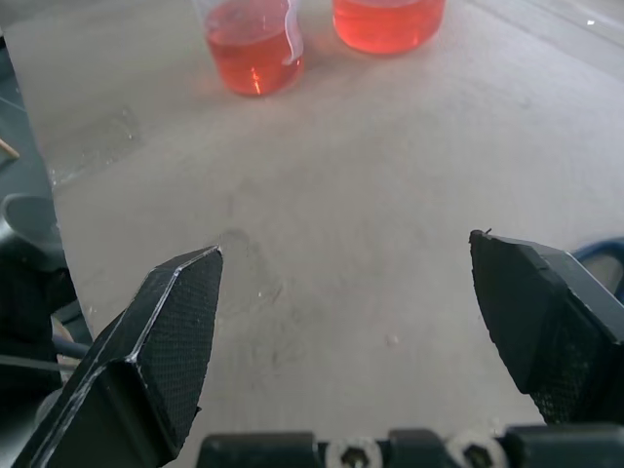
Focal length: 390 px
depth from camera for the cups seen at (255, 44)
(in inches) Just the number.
9.6
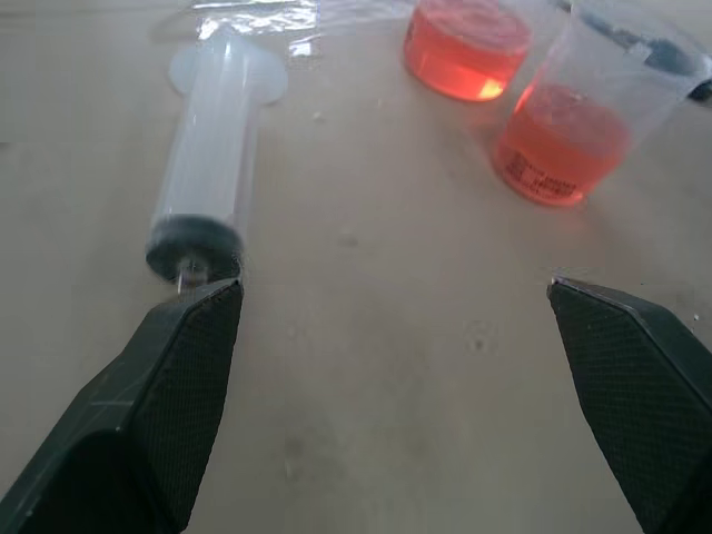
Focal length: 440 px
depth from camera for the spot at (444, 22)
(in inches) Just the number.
10.8
